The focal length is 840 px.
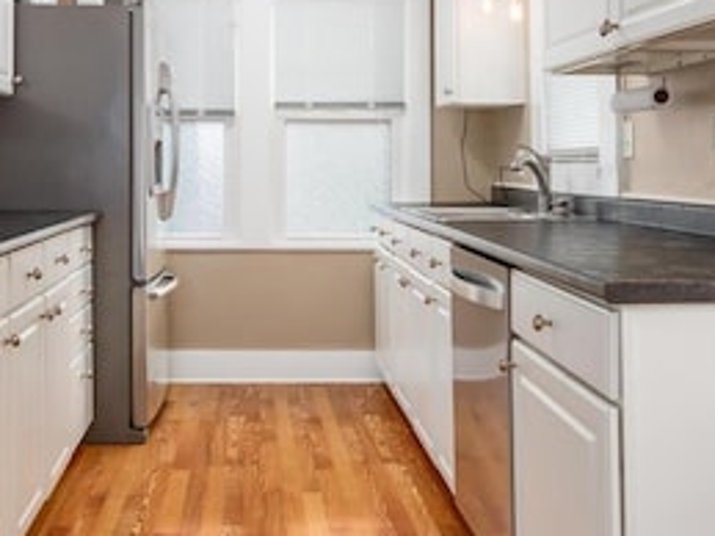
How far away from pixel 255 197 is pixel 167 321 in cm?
77

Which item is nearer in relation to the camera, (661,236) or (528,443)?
(528,443)

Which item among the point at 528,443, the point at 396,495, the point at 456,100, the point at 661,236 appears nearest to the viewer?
the point at 528,443

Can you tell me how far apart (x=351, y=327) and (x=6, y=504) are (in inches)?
94.9

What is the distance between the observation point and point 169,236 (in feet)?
14.0

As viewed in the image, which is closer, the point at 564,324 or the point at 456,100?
the point at 564,324

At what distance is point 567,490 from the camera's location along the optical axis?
1771 millimetres

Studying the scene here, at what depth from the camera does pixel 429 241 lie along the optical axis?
9.67 feet

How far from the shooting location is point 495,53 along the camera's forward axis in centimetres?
393

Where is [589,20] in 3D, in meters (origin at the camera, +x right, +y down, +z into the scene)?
(0.62, -0.68, 2.32)

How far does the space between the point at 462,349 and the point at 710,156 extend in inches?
34.5

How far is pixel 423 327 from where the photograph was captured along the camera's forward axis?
312cm

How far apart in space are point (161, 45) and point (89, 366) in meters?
1.55

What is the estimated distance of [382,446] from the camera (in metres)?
3.46

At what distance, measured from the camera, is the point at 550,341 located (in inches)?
72.3

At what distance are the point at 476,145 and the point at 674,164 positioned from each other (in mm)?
1795

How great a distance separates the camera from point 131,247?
3321 mm

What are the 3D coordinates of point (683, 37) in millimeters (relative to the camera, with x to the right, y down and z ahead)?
(746, -546, 2011)

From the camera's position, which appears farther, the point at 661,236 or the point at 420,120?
the point at 420,120

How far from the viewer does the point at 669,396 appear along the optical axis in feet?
5.13

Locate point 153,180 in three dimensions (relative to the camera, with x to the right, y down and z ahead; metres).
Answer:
(-0.85, -0.36, 3.36)

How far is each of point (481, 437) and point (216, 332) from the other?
2226 mm

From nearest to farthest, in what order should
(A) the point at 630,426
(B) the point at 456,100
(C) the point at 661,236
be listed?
1. (A) the point at 630,426
2. (C) the point at 661,236
3. (B) the point at 456,100
